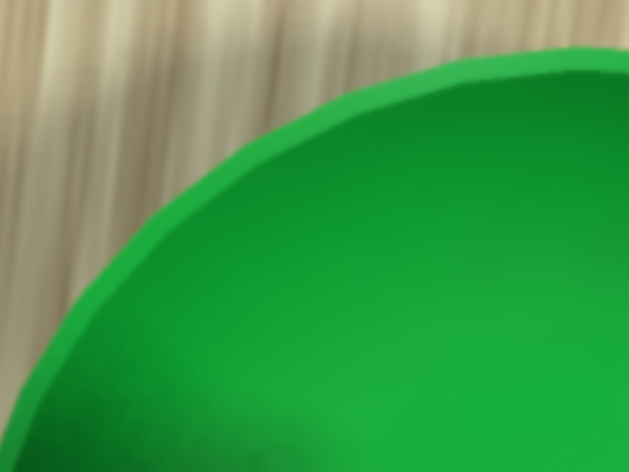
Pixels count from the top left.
<question>What's the depth to the point at column 78, row 71? Answer in m. A rough figure will do. Format: JSON</question>
<answer>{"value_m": 0.19}</answer>
<question>Tell me how far into the scene the point at column 87, row 132 sits, measured from the camera. Answer in m. A rough figure will do. Format: JSON</question>
<answer>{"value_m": 0.19}</answer>
<question>Estimate the distance between the camera and the point at column 212, row 231. Answer in m. A rough figure will do. Format: JSON</question>
<answer>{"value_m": 0.14}</answer>
<question>Please give distance of the point at column 212, row 231 from the point at column 78, row 71. Answer in m. A rough figure will do. Format: JSON</question>
<answer>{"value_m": 0.06}</answer>
<question>For this image, determine the depth of the point at column 250, row 132. Answer in m. A rough figure will do. Format: JSON</question>
<answer>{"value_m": 0.18}</answer>
<question>Can you measure the point at column 87, row 132 to the point at column 250, row 132? Answer in m. A rough figure will do. Format: JSON</question>
<answer>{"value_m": 0.03}</answer>
